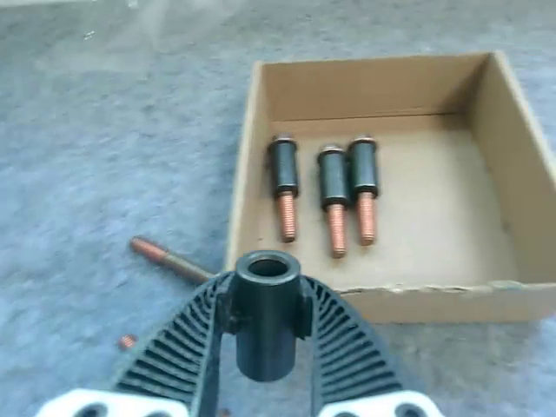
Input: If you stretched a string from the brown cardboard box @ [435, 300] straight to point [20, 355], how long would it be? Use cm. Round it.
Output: About 21 centimetres.
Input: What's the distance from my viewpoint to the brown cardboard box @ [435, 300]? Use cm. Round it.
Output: About 17 centimetres.
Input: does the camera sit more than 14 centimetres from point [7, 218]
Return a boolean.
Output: True
